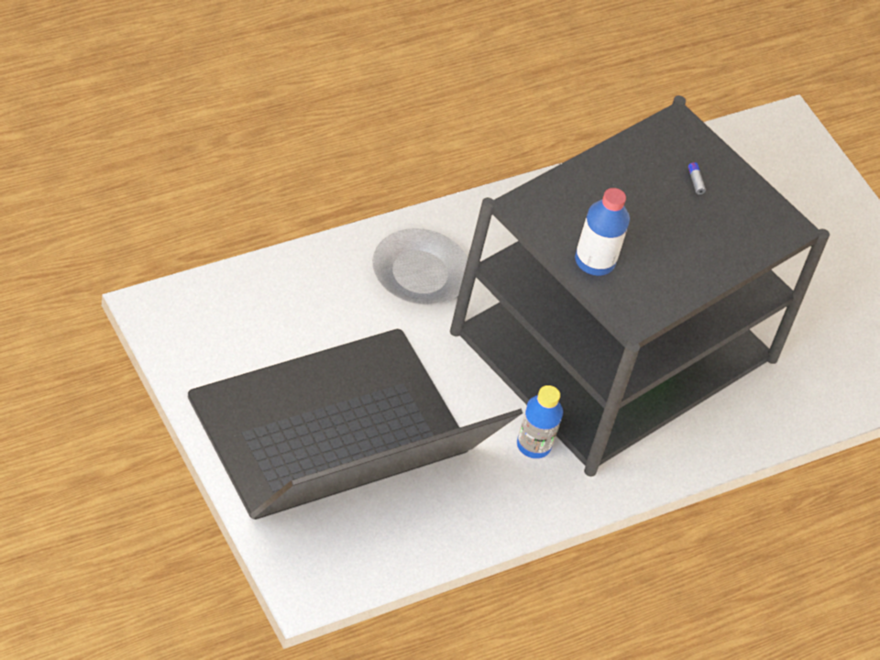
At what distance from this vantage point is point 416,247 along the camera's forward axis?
401.7cm

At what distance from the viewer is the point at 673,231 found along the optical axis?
372.1cm

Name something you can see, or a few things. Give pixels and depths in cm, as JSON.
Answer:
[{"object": "laptop", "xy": [331, 423], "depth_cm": 377.3}, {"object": "battery", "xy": [697, 178], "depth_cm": 377.5}]

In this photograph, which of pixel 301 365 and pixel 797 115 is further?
pixel 797 115

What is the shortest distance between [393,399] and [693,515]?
4.155 ft

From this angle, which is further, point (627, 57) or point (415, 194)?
point (627, 57)

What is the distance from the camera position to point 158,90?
17.730 feet

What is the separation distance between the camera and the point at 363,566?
363.9 centimetres

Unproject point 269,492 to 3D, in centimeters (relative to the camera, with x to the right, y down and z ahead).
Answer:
(-24.3, 23.1, 367.9)

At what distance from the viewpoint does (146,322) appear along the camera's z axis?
3.851 meters

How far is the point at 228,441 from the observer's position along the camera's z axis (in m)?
3.724

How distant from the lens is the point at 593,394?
3.707 metres

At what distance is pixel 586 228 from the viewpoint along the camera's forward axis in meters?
3.601

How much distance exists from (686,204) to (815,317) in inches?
16.37

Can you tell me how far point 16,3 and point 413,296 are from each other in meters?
1.887

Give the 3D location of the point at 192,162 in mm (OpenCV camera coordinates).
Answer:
(-506, -342, 5293)

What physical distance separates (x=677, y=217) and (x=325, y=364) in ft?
1.853
